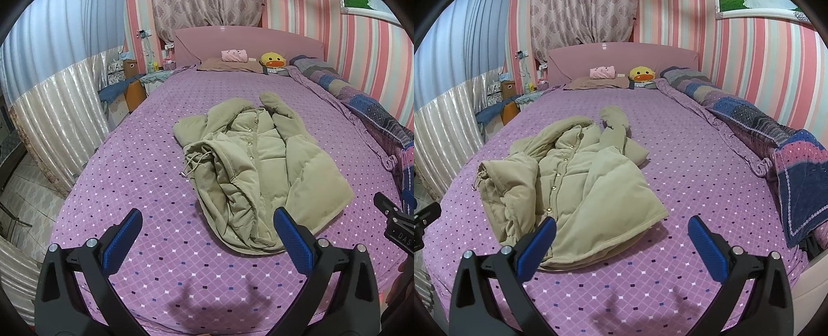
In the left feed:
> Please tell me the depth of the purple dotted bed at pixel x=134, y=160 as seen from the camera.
about 0.521m
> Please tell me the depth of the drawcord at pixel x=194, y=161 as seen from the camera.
about 0.283m
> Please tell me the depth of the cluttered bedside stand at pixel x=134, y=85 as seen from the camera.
about 1.653m
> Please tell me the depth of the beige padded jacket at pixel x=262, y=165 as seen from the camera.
about 0.423m
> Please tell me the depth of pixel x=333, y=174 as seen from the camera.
about 0.295m
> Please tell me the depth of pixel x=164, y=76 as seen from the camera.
about 1.648m
